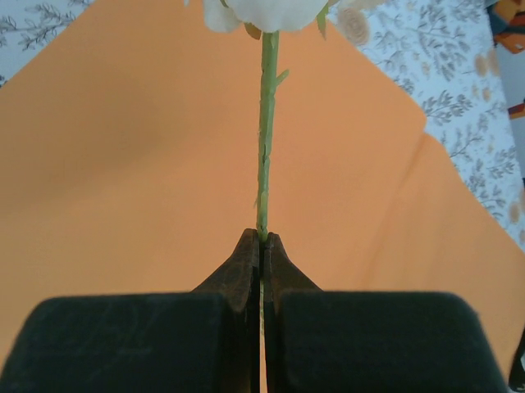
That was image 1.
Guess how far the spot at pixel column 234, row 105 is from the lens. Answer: 8.9 inches from the camera.
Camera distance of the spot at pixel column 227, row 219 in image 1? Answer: Roughly 8.6 inches from the viewpoint.
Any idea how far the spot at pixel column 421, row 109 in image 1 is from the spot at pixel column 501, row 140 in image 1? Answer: Best guess: 6.6 inches.
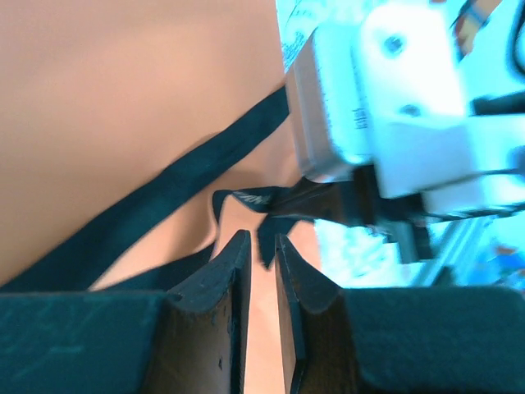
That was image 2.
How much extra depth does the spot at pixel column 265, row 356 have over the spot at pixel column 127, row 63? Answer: 1.6 inches, approximately.
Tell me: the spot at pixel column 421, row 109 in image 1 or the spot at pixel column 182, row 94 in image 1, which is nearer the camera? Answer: Pretty sure it's the spot at pixel column 182, row 94 in image 1.
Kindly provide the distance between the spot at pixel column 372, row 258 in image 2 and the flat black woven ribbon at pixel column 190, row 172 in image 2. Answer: Roughly 9.8 inches.
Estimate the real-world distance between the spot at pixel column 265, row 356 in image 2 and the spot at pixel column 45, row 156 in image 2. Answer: Around 7.6 inches.
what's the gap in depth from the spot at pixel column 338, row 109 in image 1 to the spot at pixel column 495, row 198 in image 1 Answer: The spot at pixel column 495, row 198 in image 1 sits 5.1 inches further back.
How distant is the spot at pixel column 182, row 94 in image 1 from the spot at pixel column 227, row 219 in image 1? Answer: I get 3.5 inches.
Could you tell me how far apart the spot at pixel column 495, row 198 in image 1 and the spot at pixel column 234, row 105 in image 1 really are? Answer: I get 14.6 inches.
